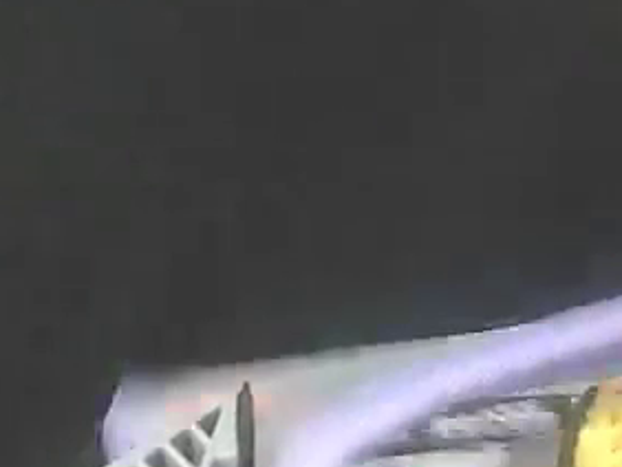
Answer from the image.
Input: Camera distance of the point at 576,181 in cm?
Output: 35.7
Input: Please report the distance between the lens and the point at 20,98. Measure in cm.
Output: 35.2
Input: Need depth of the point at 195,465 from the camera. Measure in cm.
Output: 12.3
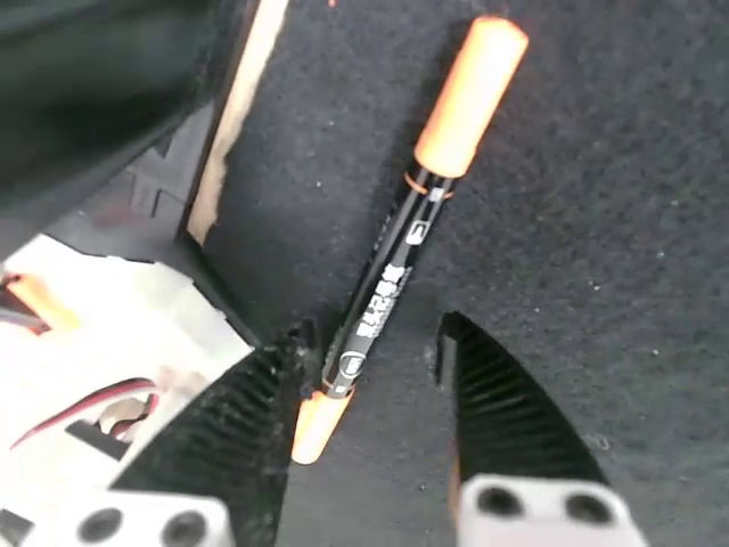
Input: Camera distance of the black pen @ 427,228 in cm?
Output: 11.3
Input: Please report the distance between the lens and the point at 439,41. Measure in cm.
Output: 9.7
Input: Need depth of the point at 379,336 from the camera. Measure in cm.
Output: 14.5
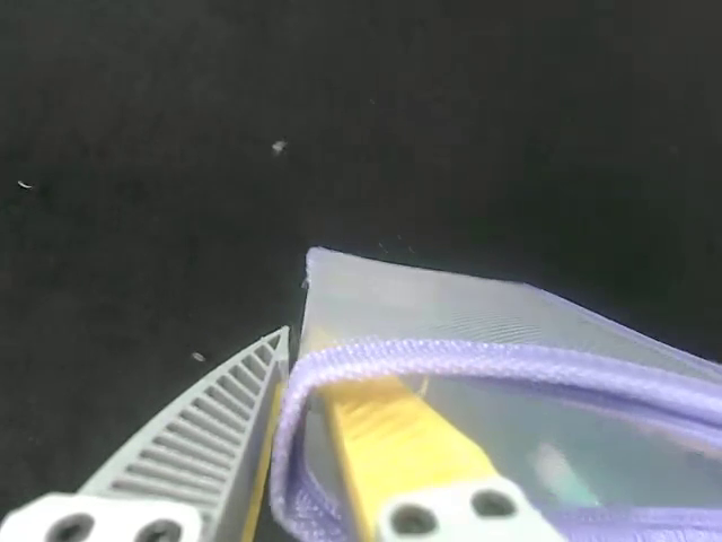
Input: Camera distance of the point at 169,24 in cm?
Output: 30.0
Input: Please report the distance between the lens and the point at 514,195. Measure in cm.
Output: 32.5
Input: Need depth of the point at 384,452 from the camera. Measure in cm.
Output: 8.9
